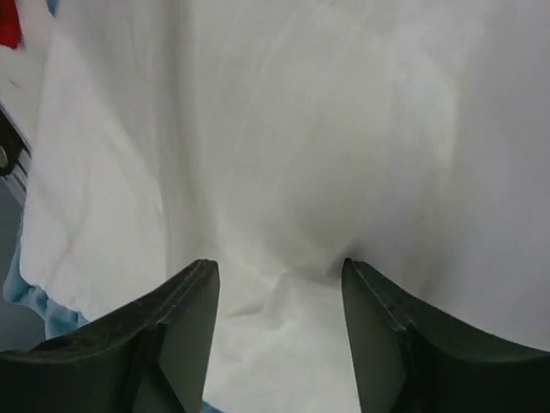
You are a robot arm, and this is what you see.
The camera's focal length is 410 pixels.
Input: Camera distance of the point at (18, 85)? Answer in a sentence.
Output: It's 39.4 centimetres away.
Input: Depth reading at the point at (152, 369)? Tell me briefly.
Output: About 7.2 centimetres.
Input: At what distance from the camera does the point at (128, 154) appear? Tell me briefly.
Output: Maybe 34.5 centimetres.
